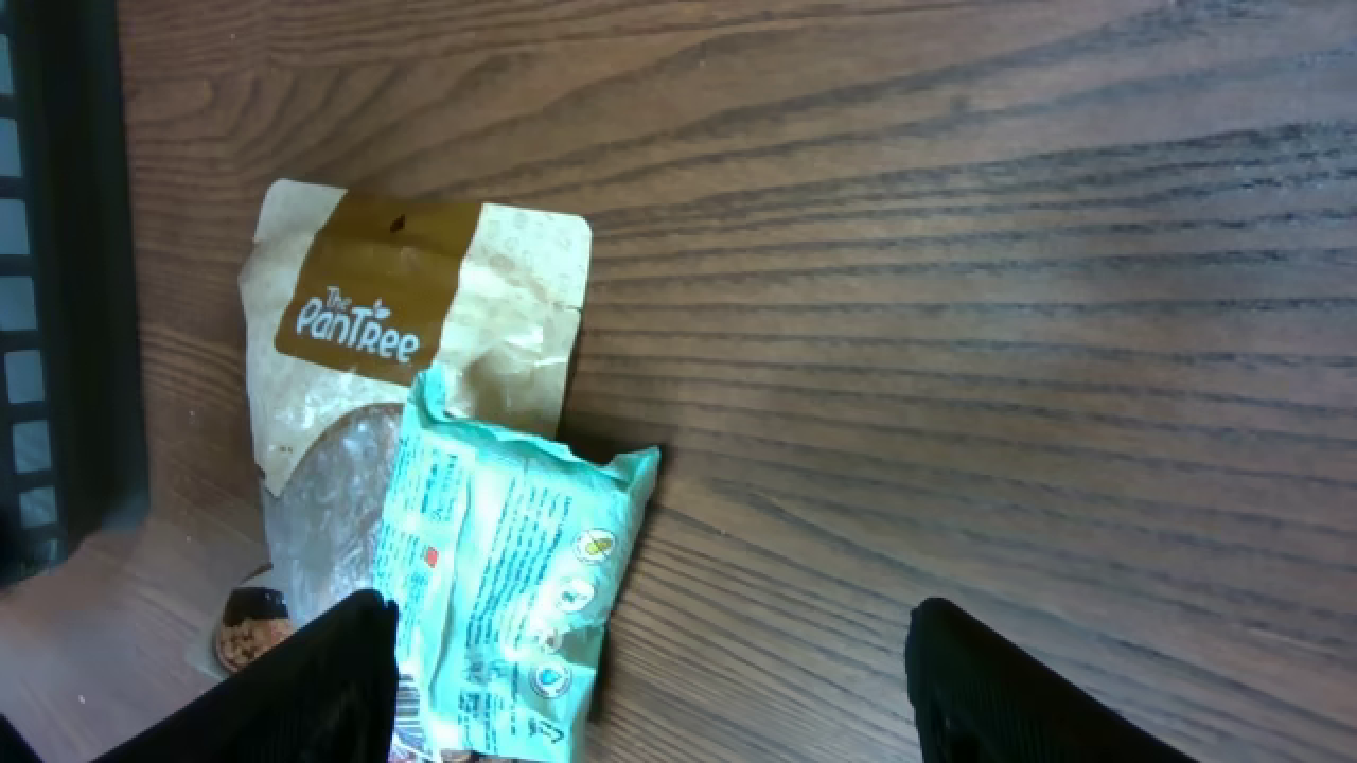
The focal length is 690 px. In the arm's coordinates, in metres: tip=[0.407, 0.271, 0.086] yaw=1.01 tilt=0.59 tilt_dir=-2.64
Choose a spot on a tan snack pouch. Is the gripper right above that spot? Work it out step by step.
Tan snack pouch: pixel (393, 287)
Where the gripper would land: (858, 470)
Error right in the picture ≈ -0.154 m
Error up in the picture ≈ 0.044 m
Picture right, in the arm's axes = (cos(yaw), sin(yaw)) = (cos(1.01), sin(1.01)) = (0.532, 0.847)
Picture up, in the arm's axes = (-sin(yaw), cos(yaw)) = (-0.847, 0.532)
Move = error right · picture right + error up · picture up = -0.154 · (0.532, 0.847) + 0.044 · (-0.847, 0.532) = (-0.119, -0.107) m
Target = tip + move = (0.407, 0.271) + (-0.119, -0.107) = (0.288, 0.164) m
Length of the move = √((-0.119)² + (-0.107)²) = 0.160 m
Lined up (within 0.02 m)? 0.160 ≥ 0.02, so no
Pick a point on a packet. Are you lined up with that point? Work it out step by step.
Packet: pixel (512, 518)
Where the gripper would land: (858, 470)
Error right in the picture ≈ -0.083 m
Error up in the picture ≈ -0.017 m
Picture right, in the arm's axes = (cos(yaw), sin(yaw)) = (cos(1.01), sin(1.01)) = (0.532, 0.847)
Picture up, in the arm's axes = (-sin(yaw), cos(yaw)) = (-0.847, 0.532)
Move = error right · picture right + error up · picture up = -0.083 · (0.532, 0.847) + (-0.017) · (-0.847, 0.532) = (-0.030, -0.079) m
Target = tip + move = (0.407, 0.271) + (-0.030, -0.079) = (0.377, 0.192) m
Length of the move = √((-0.030)² + (-0.079)²) = 0.085 m
Lined up (within 0.02 m)? 0.085 ≥ 0.02, so no
